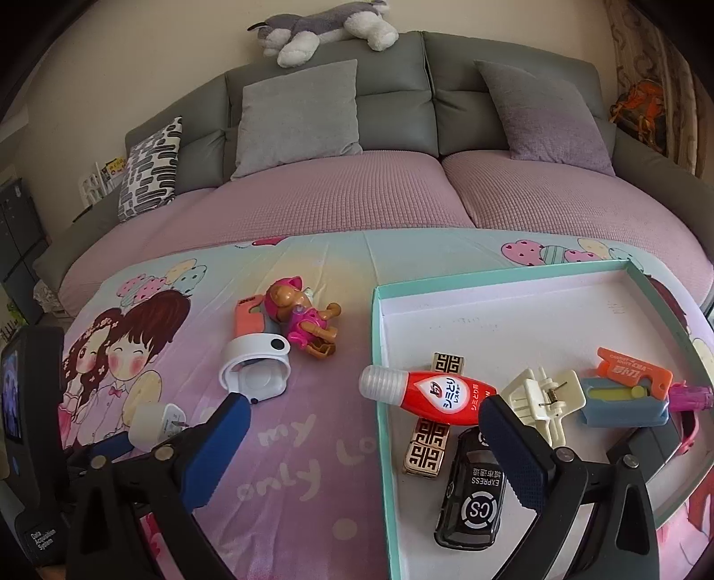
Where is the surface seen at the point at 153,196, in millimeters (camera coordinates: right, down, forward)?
(-793, -449, 746)

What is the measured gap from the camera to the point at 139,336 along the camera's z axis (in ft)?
0.823

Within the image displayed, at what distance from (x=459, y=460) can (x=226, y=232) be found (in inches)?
19.13

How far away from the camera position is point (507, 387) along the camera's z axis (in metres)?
0.149

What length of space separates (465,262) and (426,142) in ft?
2.249

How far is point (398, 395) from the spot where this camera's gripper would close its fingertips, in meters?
0.018

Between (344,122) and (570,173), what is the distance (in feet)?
2.041

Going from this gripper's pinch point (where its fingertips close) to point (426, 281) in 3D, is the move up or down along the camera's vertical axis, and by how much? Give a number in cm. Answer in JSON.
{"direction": "up", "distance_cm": 6.2}

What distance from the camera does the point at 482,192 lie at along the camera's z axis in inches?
17.54

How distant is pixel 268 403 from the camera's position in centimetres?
18.6

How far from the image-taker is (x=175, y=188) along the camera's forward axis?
0.836 metres

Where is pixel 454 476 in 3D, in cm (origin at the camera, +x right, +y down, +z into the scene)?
(4.8, 8.4, 11.9)

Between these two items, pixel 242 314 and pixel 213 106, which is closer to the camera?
pixel 242 314

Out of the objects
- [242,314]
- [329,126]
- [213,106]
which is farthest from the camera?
[213,106]

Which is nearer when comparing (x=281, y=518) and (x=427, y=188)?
(x=281, y=518)

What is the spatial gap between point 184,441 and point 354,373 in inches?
5.38

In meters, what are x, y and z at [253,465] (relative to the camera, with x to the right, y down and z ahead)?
(-0.073, 0.100, 0.154)

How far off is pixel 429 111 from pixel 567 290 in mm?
801

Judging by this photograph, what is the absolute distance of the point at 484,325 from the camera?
0.663 ft

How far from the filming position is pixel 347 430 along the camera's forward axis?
0.166 metres

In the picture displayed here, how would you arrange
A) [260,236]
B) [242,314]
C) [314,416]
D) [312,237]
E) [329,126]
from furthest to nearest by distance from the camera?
[329,126]
[260,236]
[312,237]
[242,314]
[314,416]

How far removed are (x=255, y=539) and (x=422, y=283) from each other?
21.6cm

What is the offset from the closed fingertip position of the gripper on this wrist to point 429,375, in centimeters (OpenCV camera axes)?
(3.4, -0.5, 0.8)

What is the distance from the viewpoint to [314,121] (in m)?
0.620

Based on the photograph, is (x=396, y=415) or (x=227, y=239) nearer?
(x=396, y=415)

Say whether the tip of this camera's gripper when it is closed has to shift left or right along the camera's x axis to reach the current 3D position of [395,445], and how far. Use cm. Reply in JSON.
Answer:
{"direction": "right", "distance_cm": 1.9}

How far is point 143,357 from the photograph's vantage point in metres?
0.229
